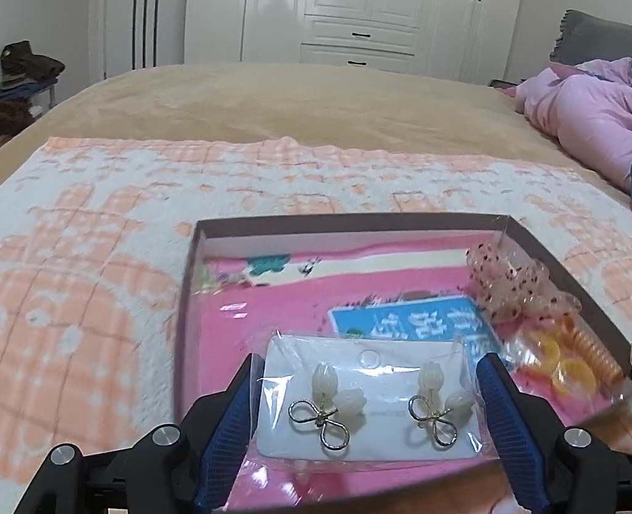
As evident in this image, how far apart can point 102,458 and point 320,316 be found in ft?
0.689

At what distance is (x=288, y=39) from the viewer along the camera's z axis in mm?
2250

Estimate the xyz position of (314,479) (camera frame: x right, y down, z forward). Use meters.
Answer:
(-0.004, 0.113, 0.172)

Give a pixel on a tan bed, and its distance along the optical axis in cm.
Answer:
[278, 102], 82.3 cm

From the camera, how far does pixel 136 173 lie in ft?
1.475

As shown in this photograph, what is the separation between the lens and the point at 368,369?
0.107 meters

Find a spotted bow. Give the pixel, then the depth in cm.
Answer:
(513, 281), 25.9 cm

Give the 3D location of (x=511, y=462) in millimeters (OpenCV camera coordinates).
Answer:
(44, 48, 71)

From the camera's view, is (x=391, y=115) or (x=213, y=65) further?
(x=213, y=65)

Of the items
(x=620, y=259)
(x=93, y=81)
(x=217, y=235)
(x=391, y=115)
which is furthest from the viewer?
(x=93, y=81)

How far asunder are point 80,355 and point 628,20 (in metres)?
2.481

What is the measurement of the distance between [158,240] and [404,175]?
310 millimetres

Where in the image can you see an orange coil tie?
(587, 357)

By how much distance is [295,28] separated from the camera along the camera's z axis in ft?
7.240

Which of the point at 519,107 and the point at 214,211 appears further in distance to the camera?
the point at 519,107

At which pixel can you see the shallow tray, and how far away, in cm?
(188,269), 25.5 cm

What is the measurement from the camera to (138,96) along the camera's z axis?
875 millimetres

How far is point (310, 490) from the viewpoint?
0.551ft

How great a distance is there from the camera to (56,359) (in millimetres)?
214

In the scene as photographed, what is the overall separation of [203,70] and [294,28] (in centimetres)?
129.0

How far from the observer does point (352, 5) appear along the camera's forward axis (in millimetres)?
2140

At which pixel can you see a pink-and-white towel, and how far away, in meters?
[62, 306], 0.253 meters
